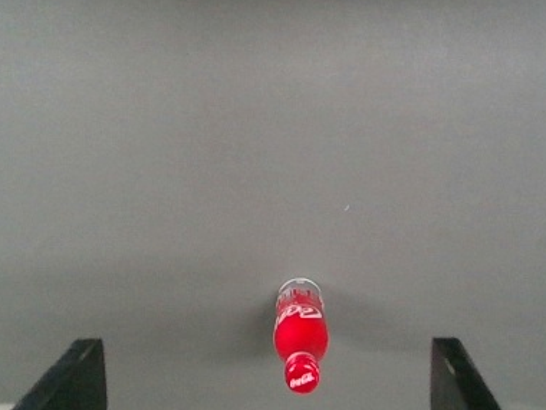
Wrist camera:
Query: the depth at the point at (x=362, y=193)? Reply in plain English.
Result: The range from the camera to the point at (x=362, y=193) is 62.4 centimetres.
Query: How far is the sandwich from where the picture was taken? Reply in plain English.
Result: I don't see any sandwich in this image.
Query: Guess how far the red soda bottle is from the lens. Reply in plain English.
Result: From the lens, the red soda bottle is about 55.0 centimetres away.
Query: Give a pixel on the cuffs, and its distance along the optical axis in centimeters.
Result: I don't see any cuffs in this image.
